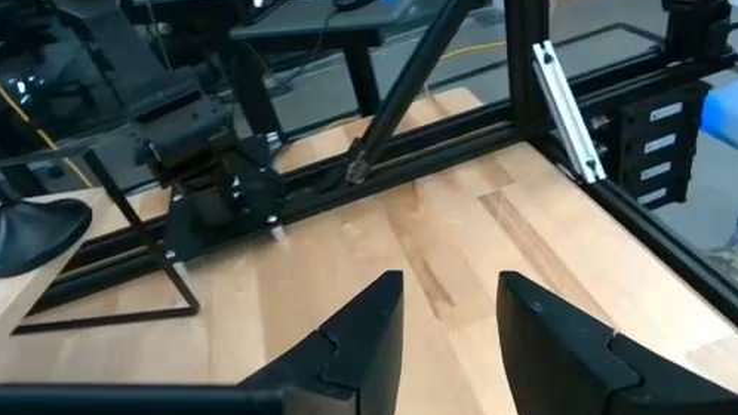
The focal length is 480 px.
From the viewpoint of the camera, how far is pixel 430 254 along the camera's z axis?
0.441 metres

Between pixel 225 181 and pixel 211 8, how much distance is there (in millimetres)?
563

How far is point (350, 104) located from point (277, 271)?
2081mm

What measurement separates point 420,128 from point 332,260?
0.688ft

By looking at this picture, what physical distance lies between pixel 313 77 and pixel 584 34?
4.976ft

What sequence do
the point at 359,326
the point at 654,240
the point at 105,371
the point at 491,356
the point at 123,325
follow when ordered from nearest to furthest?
the point at 359,326 < the point at 491,356 < the point at 654,240 < the point at 105,371 < the point at 123,325

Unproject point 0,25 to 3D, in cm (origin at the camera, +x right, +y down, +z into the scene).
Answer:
(-176.0, -87.1, 242.0)

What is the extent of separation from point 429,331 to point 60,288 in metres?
0.386

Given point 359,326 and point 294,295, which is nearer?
point 359,326

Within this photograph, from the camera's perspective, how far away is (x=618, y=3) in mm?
2676

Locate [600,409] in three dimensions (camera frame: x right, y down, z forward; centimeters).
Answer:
(3.0, 2.6, 5.9)

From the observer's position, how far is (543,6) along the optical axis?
0.453 m

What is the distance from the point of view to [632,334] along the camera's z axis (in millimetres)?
330

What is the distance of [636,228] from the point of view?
1.326ft

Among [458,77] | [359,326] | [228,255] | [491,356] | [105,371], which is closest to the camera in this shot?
[359,326]

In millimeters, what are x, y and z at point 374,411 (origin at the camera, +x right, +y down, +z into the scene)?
(1, 29, 68)

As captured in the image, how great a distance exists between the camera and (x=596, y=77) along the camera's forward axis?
574mm

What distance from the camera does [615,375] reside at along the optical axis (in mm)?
59

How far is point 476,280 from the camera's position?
1.321 ft

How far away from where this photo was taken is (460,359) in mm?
350

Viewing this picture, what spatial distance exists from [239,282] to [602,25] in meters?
2.661

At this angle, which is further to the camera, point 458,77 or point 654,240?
point 458,77

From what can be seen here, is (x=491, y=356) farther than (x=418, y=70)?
No
